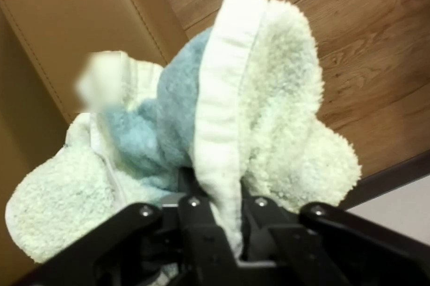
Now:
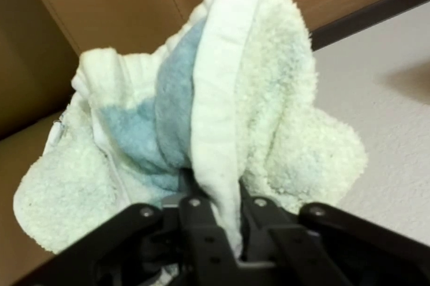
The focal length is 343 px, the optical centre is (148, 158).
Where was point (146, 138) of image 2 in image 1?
moved
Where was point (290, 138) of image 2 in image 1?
moved
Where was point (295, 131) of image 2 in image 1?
moved
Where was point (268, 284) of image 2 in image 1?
on the gripper
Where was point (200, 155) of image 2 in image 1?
moved
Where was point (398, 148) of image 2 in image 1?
out of view
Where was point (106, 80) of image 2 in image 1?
moved
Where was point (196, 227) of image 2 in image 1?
on the gripper
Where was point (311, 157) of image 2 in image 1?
moved
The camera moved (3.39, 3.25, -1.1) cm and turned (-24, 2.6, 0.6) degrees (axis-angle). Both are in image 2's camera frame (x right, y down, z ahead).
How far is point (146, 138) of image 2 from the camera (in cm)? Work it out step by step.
Match in image 1: it moved, so can't triangulate
Depth by eye: about 17.2 cm
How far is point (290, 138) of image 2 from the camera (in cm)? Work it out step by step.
Match in image 1: it moved, so can't triangulate
Depth by eye: about 15.8 cm
